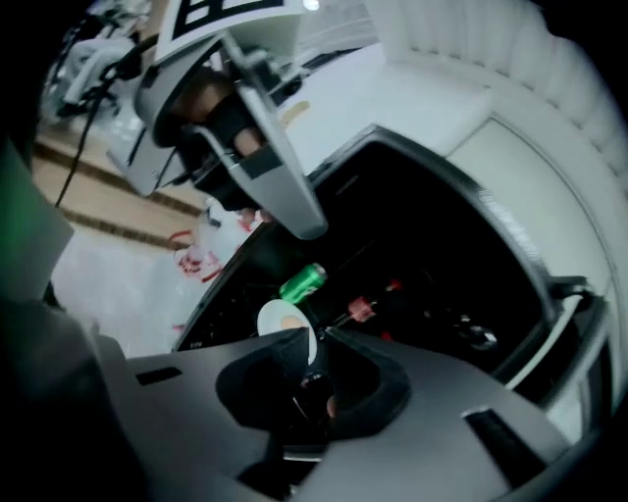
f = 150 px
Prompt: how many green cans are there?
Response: just one

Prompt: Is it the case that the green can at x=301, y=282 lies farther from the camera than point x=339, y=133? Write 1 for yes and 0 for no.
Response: 0

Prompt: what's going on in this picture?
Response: a gripper is reaching over a dark open container holding a green can, a white dish and a few other small items, with another robotic gripper at the upper left.

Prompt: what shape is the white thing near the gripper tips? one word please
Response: round

